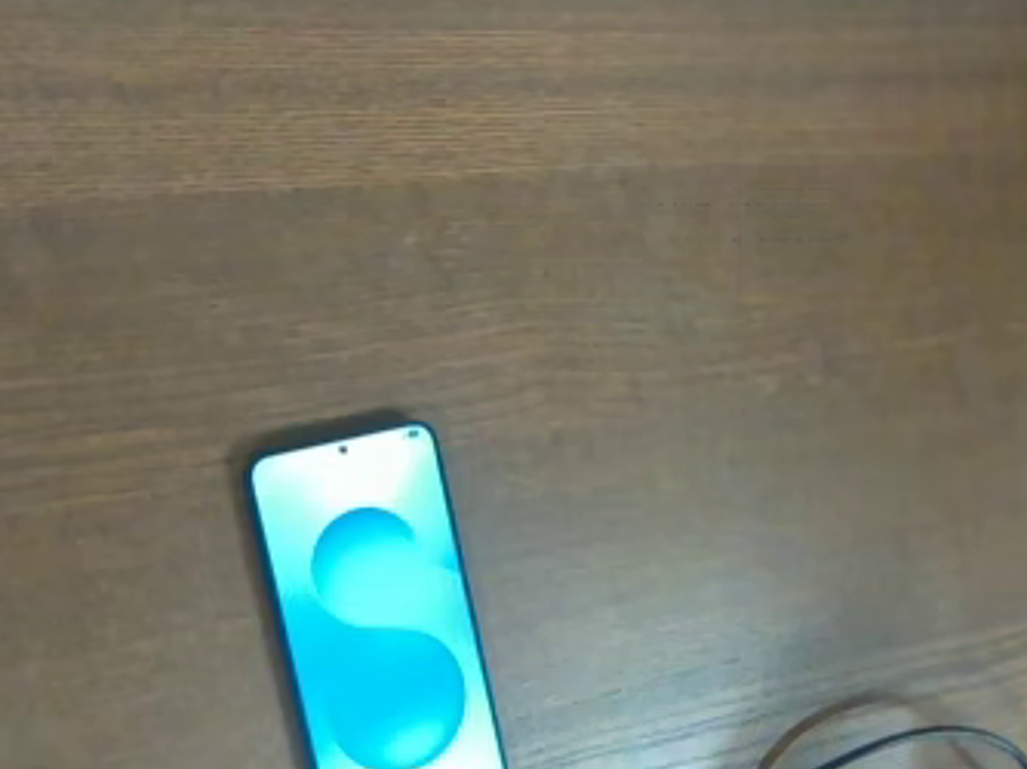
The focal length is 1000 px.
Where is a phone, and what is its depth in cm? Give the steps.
Location: (355, 509)
Edge pixels: (290, 662), (474, 621)
Size in pixels = sqrt((474 - 290)^2 + (662 - 621)^2) = 189 px
Actual size: about 7.2 cm
Distance = focal length * actual size / size in pixels = 1000 * 7.2 / 189 = 38.1 cm
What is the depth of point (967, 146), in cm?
51.7
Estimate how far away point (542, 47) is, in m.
0.426
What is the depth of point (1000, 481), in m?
0.517
